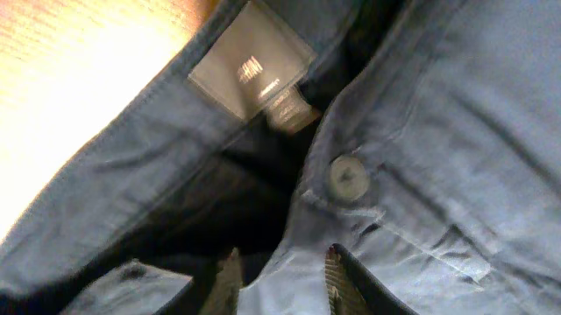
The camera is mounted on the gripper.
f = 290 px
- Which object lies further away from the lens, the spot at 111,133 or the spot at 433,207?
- The spot at 433,207.
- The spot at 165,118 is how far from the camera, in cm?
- Roughly 11.4 cm.
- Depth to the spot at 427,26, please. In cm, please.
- Roughly 11.7 cm.
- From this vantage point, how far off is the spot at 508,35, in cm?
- Roughly 12.4 cm.
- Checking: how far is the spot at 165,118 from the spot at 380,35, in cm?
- Roughly 9.3 cm.
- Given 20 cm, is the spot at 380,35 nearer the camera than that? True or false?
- True.
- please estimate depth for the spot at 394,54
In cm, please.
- Roughly 11.8 cm.
